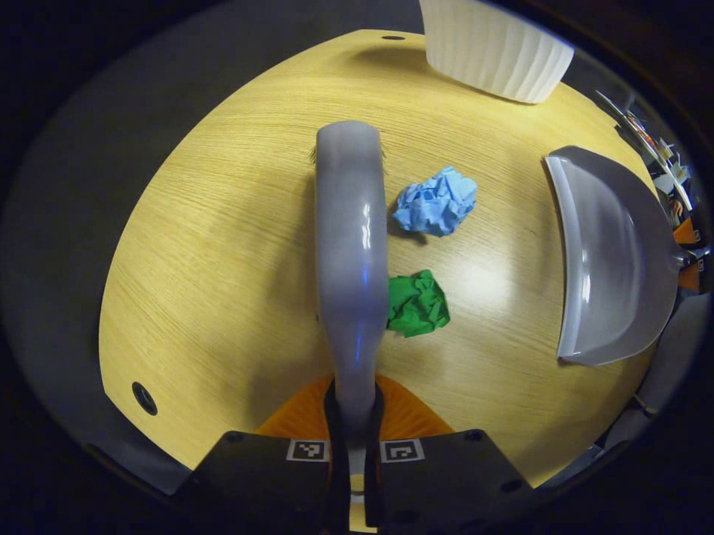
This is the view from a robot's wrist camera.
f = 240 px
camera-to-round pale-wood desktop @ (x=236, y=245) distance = 181 millimeters.
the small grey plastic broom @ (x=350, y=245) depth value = 101 millimeters.
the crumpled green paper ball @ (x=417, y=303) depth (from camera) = 140 millimeters.
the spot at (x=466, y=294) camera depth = 158 millimeters.
